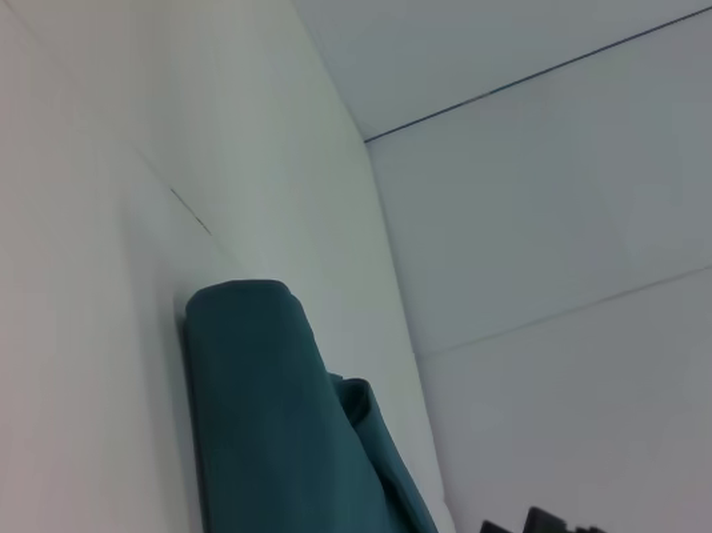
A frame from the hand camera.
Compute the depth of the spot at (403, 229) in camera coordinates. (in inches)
It's roughly 44.9 inches from the lens.
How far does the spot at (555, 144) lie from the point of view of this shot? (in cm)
I'd say 111.1 centimeters.
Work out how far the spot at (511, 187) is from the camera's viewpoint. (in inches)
That's 43.5 inches.
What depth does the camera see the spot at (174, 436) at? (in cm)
Its depth is about 35.6 centimeters.
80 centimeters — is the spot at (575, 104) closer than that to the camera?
no
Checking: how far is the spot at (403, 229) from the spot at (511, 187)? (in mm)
My estimate is 158 millimeters.
